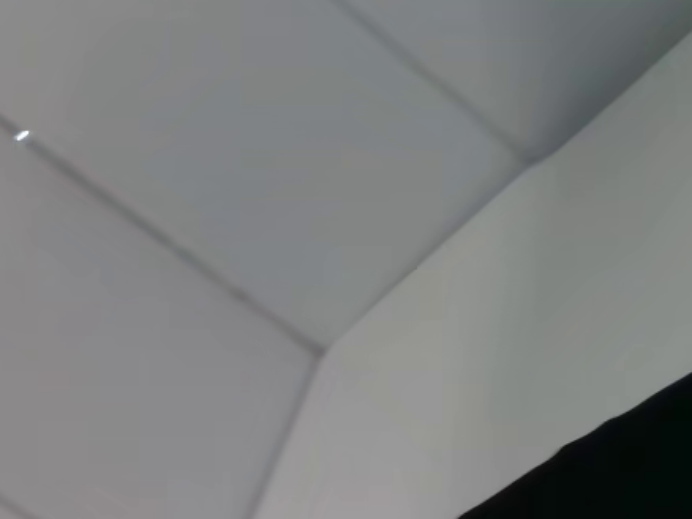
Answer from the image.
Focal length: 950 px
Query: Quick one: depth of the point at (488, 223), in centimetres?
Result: 101.0 centimeters.
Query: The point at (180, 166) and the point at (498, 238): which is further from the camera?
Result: The point at (180, 166).
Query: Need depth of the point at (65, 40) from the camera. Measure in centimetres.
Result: 105.0 centimeters.
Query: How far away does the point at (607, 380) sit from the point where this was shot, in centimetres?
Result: 60.1 centimeters.
